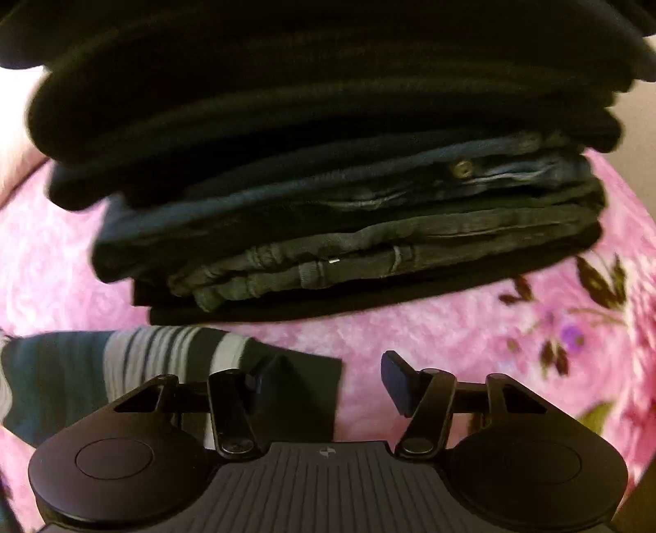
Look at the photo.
Looking through the camera, the blanket at [451, 328] is about 203 mm away.
The point at [116, 244] is at a depth of 140 mm.
Seen from the camera, the point at [512, 441] lies at a depth of 51 mm.
The distance between the lens and the point at [575, 274] is 205 mm.
Along the camera's viewing axis, the point at [197, 399] is 85 mm out.
In this image, the depth of the point at [344, 386] is roughly 193 mm.
Weighing the point at [506, 350] against the point at [419, 497] for camera distance, the nearer is the point at [419, 497].
